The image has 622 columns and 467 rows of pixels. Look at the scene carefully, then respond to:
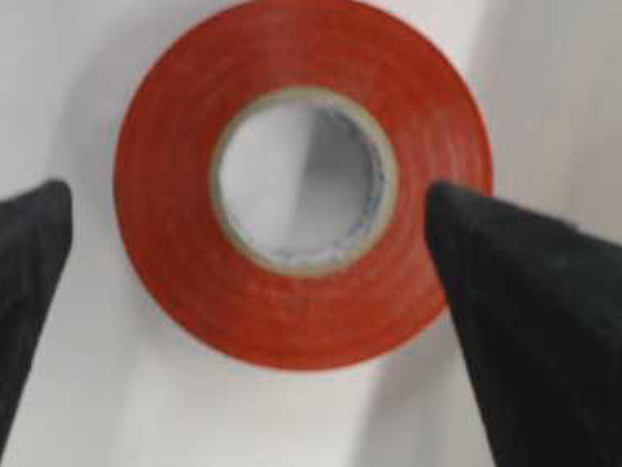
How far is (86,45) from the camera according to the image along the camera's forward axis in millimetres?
218

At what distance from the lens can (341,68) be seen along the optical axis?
0.20m

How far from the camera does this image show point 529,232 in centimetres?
13.1

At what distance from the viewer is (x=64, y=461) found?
22.3 cm

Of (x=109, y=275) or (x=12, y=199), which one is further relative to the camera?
(x=109, y=275)

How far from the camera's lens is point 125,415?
0.733 feet

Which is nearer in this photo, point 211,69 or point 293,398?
point 211,69

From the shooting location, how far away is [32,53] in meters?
0.22

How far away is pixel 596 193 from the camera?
0.670 feet

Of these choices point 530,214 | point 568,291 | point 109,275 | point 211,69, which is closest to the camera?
point 568,291

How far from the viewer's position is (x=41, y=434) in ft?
0.73

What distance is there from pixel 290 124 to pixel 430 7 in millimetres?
39

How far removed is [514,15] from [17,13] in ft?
0.35

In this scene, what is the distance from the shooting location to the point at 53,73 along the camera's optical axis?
0.715ft

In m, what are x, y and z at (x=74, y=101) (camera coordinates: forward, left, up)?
(0.219, 0.050, 0.028)

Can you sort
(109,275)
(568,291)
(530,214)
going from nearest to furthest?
(568,291)
(530,214)
(109,275)

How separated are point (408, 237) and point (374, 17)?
0.04 m

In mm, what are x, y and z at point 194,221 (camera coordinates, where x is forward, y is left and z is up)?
(202, 22, 2)

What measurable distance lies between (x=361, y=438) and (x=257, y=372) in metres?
0.03

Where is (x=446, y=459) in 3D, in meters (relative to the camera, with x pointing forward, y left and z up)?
(0.225, -0.028, -0.047)

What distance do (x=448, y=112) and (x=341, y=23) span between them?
0.088ft
